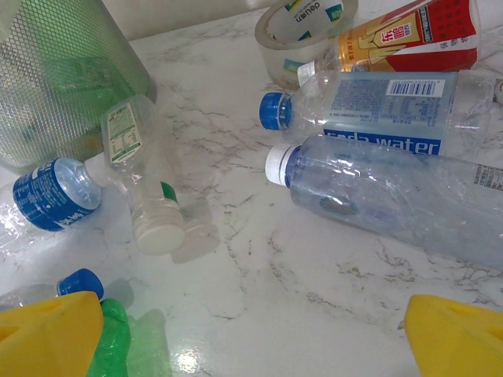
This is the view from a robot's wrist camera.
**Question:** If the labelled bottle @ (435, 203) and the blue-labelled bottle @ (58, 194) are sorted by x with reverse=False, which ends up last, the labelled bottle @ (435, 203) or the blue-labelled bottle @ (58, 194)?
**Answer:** The labelled bottle

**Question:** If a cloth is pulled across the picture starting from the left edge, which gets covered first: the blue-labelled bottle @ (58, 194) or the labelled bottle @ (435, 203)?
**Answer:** The blue-labelled bottle

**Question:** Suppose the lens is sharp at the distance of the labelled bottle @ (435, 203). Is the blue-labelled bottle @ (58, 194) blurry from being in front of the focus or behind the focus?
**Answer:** Behind the focus

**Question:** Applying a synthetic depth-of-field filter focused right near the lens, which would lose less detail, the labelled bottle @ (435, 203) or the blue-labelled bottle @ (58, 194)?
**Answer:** The labelled bottle

